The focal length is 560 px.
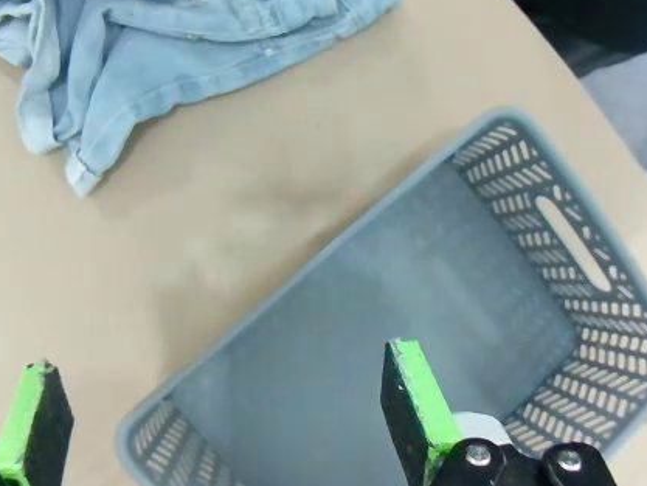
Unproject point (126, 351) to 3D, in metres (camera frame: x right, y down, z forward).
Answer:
(-0.148, 0.082, 0.401)

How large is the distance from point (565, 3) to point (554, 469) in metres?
0.552

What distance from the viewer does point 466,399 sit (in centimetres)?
42.6

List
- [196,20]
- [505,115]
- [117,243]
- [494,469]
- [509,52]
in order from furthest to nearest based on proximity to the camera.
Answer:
[509,52] → [117,243] → [196,20] → [505,115] → [494,469]

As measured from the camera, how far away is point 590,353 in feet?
1.350

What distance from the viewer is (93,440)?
0.397 meters

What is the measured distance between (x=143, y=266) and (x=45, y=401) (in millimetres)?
296

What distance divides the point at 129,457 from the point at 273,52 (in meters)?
0.291

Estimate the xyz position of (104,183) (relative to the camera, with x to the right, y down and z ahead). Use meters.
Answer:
(-0.164, -0.043, 0.400)

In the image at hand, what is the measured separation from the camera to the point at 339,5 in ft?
1.301

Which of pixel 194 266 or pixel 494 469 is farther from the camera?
pixel 194 266

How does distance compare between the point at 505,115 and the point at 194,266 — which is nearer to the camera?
the point at 505,115

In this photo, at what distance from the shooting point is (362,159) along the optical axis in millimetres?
422

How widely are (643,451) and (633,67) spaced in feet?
4.405

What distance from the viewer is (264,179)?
1.356 feet

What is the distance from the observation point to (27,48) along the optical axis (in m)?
0.348

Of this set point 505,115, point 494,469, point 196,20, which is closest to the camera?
point 494,469

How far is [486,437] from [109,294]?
1.157 ft

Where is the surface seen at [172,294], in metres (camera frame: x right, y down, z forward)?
(-0.111, 0.038, 0.405)

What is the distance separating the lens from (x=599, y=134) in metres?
0.447

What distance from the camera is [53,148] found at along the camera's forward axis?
1.227 ft

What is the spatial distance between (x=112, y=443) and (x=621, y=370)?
38.7 cm

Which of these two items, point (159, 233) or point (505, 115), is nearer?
point (505, 115)
